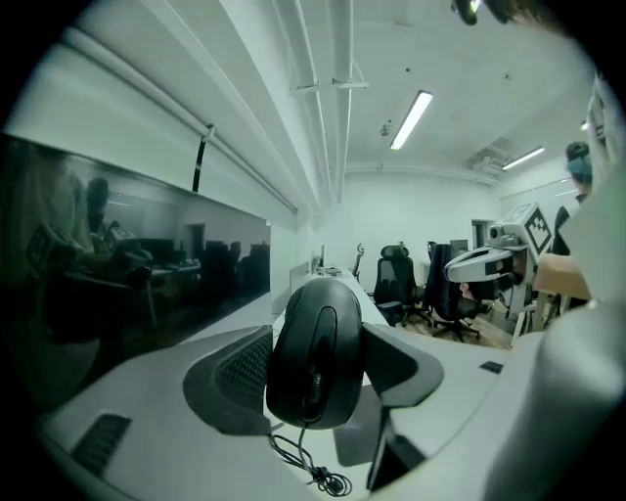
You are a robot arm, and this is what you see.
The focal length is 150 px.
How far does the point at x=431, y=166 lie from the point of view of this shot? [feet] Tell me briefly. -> Somewhere near 8.3 feet.
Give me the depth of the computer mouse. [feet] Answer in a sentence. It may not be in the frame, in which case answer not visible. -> The depth is 0.3 feet.
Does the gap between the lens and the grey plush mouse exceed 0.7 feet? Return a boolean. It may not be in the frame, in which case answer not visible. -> not visible
